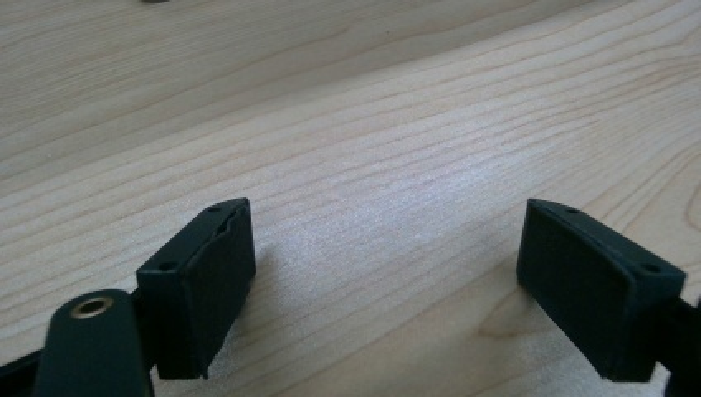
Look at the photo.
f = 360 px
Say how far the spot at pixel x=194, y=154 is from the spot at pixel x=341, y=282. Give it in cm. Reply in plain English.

Roughly 6.7 centimetres in a straight line.

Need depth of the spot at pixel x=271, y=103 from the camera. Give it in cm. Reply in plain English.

It's 13.3 centimetres away.

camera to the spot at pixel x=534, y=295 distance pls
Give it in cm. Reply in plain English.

The camera is 9.1 centimetres from the spot at pixel x=534, y=295.

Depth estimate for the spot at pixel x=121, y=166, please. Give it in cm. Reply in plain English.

Looks like 12.0 centimetres.

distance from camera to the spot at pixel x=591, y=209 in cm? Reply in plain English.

Somewhere near 11.1 centimetres.

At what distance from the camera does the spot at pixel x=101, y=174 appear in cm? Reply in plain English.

Looks like 11.8 centimetres.

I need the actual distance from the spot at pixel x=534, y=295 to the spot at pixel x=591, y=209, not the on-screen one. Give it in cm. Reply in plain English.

About 4.1 centimetres apart.

